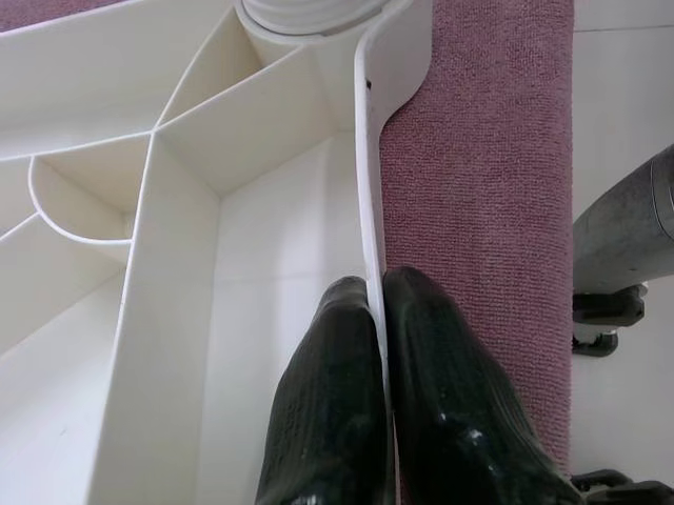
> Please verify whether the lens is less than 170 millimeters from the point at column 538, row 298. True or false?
true
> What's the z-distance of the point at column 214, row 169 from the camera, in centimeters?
Somewhere near 15.4 centimeters.
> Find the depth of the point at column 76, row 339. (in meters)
It's 0.163 meters away.
